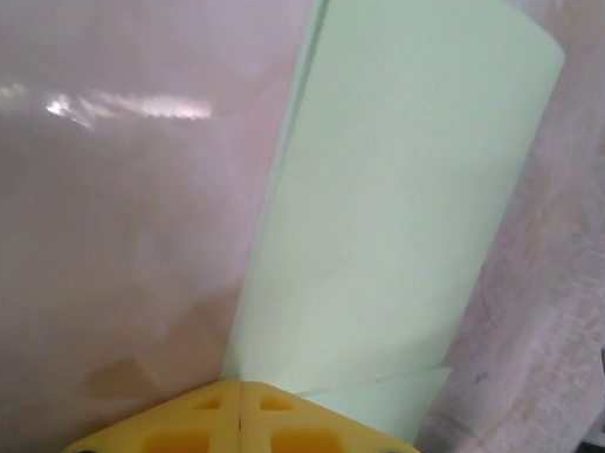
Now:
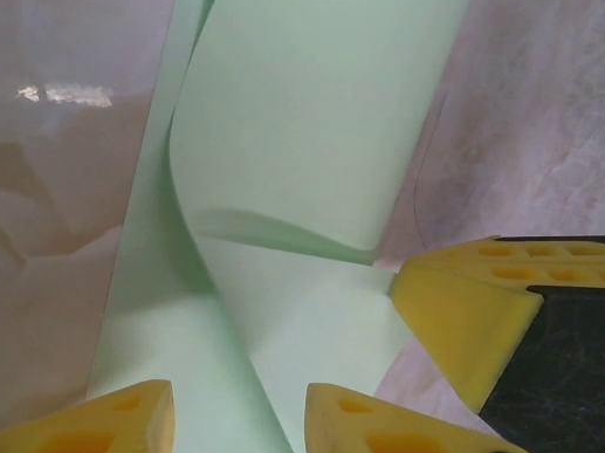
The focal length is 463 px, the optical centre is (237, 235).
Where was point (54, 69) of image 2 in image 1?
[162, 284]
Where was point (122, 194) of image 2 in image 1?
[220, 367]
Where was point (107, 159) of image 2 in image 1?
[207, 343]
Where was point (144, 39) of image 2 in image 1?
[240, 229]
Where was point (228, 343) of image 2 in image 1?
out of view
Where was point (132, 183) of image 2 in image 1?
[229, 354]
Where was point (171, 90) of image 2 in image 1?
[263, 264]
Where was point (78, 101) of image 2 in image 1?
[183, 302]
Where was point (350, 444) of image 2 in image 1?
on the gripper
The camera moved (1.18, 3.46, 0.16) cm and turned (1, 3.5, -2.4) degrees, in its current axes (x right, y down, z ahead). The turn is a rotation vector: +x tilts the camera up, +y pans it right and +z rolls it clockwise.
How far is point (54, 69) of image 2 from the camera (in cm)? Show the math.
Same point in image 1: (162, 284)
Lens distortion: small
Without the rotation = (162, 284) rotated by (-1, -3.5, 2.4) degrees = (130, 289)
Shift in y = 289 - 69 = 220 px
Pixels from centre = 289 - 235 = 54 px
Depth = (focal length × move down - pixels from centre × move ahead) / shift = (463 × 3.46 - 54 × 0.16) / 220 = (1601.98 - 8.64) / 220 = 1593.34 / 220 = 7.2 cm
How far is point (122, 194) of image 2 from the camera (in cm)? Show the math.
Same point in image 1: (220, 367)
Lens distortion: small
Without the rotation = (220, 367) rotated by (-1, -3.5, 2.4) degrees = (186, 375)
Shift in y = 375 - 194 = 181 px
Pixels from centre = 375 - 235 = 140 px
Depth = (focal length × move down - pixels from centre × move ahead) / shift = (463 × 3.46 - 140 × 0.16) / 181 = (1601.98 - 22.4) / 181 = 1579.58 / 181 = 8.7 cm
